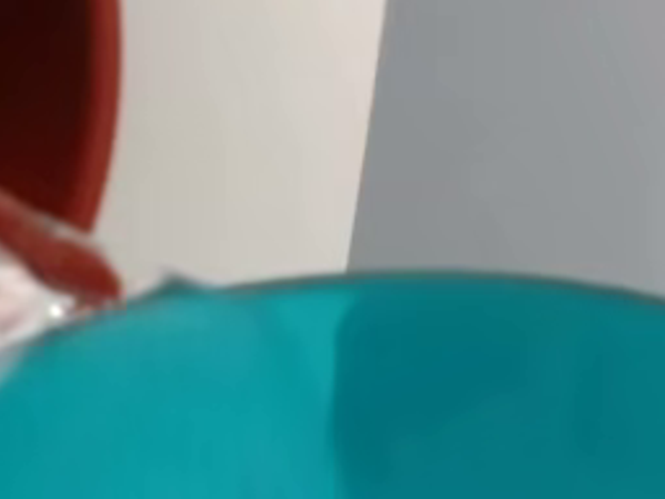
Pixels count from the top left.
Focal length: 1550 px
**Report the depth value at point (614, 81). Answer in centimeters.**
41.2 cm

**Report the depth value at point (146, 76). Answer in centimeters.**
29.3 cm

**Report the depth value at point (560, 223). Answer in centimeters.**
42.0 cm

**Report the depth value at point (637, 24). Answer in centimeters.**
40.9 cm

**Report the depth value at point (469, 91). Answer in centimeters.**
43.7 cm

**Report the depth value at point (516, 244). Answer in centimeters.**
42.8 cm

